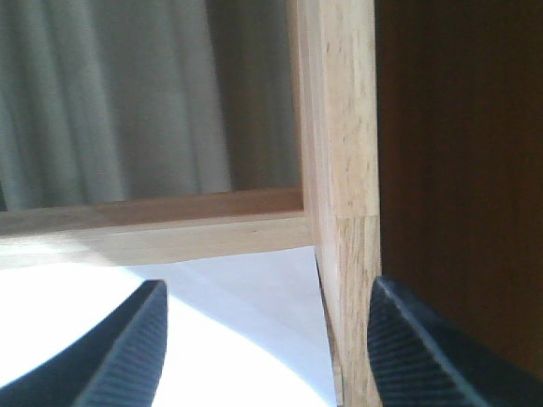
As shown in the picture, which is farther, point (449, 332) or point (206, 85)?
point (206, 85)

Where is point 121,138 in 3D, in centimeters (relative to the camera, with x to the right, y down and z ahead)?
(-18.3, -8.0, 56.0)

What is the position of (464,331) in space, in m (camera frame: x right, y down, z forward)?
(0.178, 0.118, 0.432)

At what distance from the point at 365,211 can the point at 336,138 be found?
0.086ft

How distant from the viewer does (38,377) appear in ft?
0.238

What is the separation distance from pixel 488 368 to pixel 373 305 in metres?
0.044

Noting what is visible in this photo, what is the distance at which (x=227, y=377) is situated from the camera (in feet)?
0.756

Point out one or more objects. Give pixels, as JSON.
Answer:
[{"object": "paper", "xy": [240, 361]}]

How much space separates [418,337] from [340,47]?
8.7 cm

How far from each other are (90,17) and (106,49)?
0.121 feet

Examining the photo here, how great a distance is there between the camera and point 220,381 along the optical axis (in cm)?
23.0

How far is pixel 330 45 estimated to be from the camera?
0.446 feet

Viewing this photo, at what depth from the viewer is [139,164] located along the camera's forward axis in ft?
1.880

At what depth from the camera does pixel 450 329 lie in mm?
88

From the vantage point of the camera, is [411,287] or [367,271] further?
[411,287]

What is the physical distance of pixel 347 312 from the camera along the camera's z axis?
17.0cm

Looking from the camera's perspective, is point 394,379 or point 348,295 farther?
point 348,295

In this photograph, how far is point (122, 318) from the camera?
0.094 m
